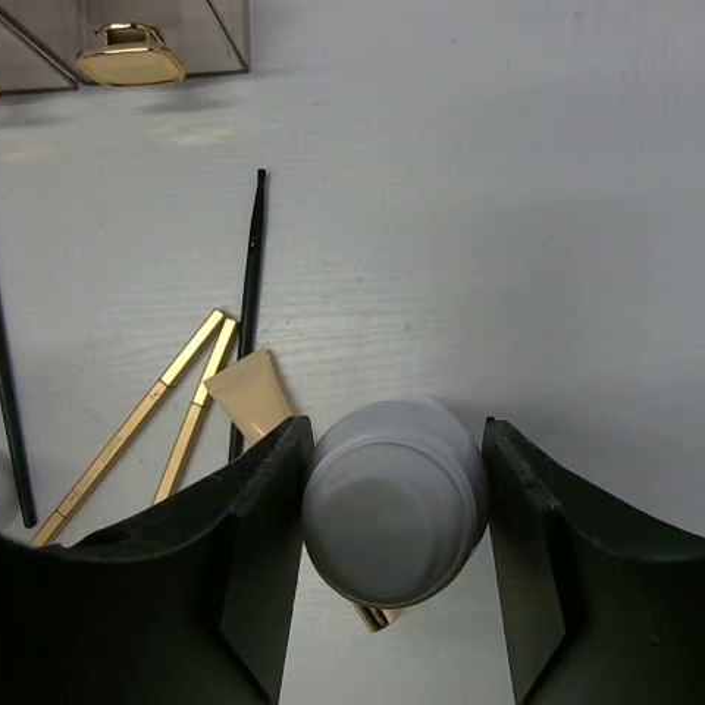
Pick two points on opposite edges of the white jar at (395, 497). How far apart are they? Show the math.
Actual span ≈ 4.0 cm
Edges: (395, 401), (395, 608)
Span in the image = 608 - 401 = 207 px
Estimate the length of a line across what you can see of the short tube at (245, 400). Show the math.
Actual span ≈ 2.6 cm
Edges: (227, 413), (280, 378)
Span in the image = √((280 - 227)² + (413 - 378)²) = 64 px
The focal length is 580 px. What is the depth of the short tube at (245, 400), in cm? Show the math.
Distance from the camera = focal length · actual span / span in the image = 580 · 2.6 / 64 = 23.6 cm
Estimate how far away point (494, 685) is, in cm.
24.2
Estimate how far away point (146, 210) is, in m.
0.260
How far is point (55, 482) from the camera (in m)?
0.256
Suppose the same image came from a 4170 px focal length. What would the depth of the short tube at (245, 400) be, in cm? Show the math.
Distance from the camera = focal length · actual span / span in the image = 4170 · 2.6 / 64 = 169.4 cm
